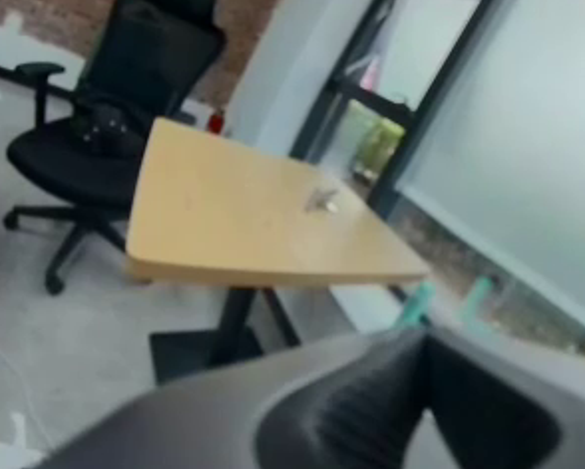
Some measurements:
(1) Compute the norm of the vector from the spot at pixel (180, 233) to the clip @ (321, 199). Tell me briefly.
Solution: The spot at pixel (180, 233) and the clip @ (321, 199) sit about 41.2cm from each other.
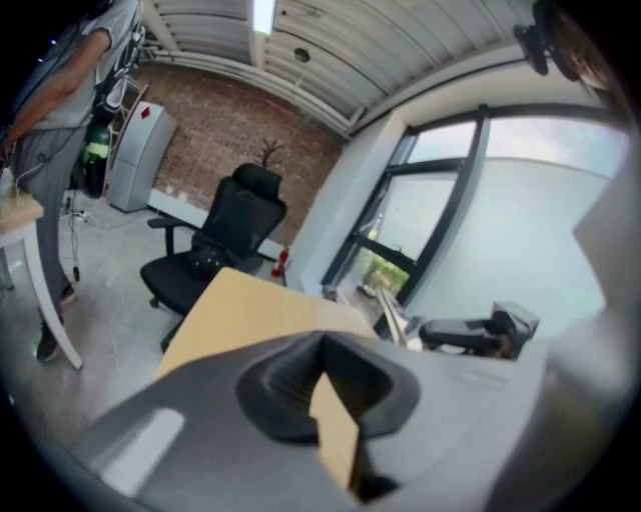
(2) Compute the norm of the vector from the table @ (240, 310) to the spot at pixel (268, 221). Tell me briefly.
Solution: The table @ (240, 310) and the spot at pixel (268, 221) sit about 71.2cm from each other.
